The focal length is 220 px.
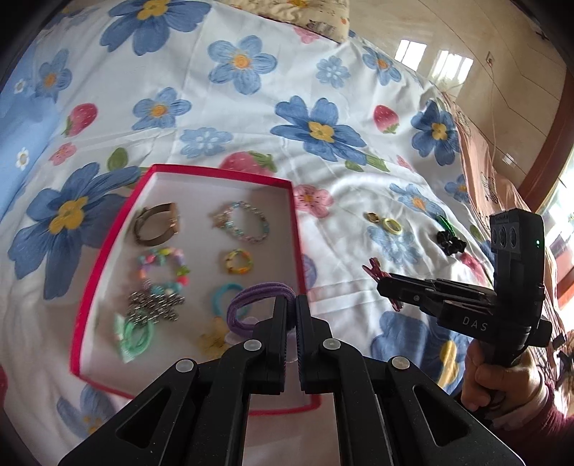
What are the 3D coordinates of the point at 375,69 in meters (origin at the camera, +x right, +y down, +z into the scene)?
(0.281, -0.583, 0.514)

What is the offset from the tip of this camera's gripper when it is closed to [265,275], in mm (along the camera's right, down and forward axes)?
(-27, -2, 105)

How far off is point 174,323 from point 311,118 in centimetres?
60.5

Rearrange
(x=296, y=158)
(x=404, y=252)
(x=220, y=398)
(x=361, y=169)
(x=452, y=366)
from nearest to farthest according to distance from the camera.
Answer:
(x=220, y=398) < (x=452, y=366) < (x=404, y=252) < (x=296, y=158) < (x=361, y=169)

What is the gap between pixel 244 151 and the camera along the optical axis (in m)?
0.412

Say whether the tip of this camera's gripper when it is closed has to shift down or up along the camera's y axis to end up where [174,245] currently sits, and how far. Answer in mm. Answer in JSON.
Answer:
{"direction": "up", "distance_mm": 35}

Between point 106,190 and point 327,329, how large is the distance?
0.363 metres

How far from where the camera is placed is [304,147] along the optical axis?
1.594ft

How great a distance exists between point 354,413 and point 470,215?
867 mm

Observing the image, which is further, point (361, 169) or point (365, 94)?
point (365, 94)

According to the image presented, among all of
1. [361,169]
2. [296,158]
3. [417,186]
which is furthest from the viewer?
[417,186]

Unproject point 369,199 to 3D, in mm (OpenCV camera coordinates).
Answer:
(155, -91, 410)

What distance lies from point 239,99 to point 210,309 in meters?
0.508

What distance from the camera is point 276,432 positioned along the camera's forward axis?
5.30 inches

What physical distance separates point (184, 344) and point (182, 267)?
0.266ft

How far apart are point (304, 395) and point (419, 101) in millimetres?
961

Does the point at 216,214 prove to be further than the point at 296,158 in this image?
No

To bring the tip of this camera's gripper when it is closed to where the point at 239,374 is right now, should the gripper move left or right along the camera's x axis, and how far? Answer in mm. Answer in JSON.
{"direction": "left", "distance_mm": 17}

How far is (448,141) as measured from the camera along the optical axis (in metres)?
0.639

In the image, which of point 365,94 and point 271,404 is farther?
point 365,94

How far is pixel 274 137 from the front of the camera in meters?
0.469

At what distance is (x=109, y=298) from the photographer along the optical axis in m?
0.161

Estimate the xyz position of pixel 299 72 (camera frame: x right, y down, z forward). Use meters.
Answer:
(0.023, -0.477, 0.472)

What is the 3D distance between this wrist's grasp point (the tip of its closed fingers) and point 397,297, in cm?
10.6

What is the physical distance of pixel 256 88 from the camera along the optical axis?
451mm

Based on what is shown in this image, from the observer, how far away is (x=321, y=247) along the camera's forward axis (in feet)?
0.968

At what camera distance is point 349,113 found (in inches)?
23.33
